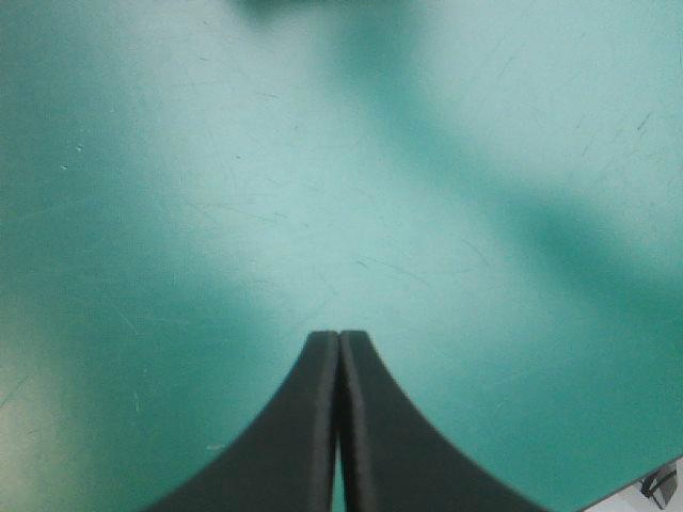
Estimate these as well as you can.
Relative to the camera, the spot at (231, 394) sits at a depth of 31 cm.
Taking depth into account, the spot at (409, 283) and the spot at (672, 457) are 22 cm apart.
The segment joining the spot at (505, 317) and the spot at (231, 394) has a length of 18 cm.
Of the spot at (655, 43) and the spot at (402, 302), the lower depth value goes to the spot at (402, 302).
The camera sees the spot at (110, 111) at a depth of 31 cm.
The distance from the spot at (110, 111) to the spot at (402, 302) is 21 cm.
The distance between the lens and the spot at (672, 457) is 37 cm.
